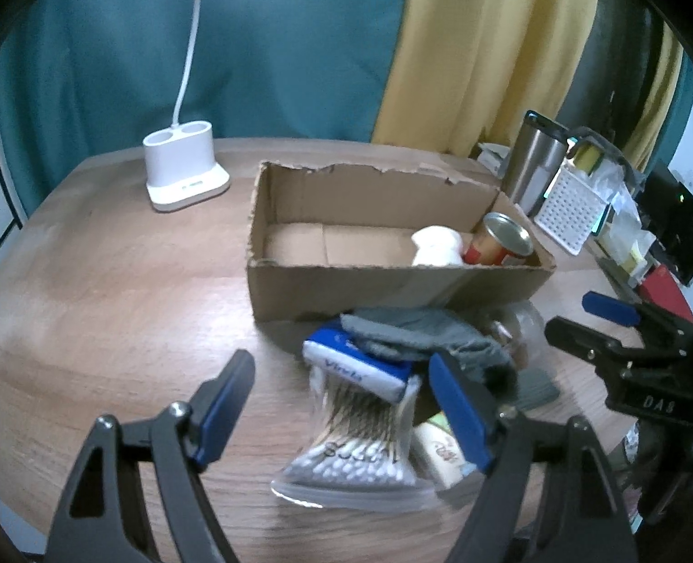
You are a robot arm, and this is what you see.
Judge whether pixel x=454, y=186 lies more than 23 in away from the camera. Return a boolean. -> False
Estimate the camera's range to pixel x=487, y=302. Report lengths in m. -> 0.214 m
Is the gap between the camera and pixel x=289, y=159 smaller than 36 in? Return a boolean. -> True
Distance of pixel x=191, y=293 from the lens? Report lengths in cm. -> 19.9 cm
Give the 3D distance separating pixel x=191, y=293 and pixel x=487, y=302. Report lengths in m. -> 0.246 m
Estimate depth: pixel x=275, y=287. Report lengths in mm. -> 163 mm
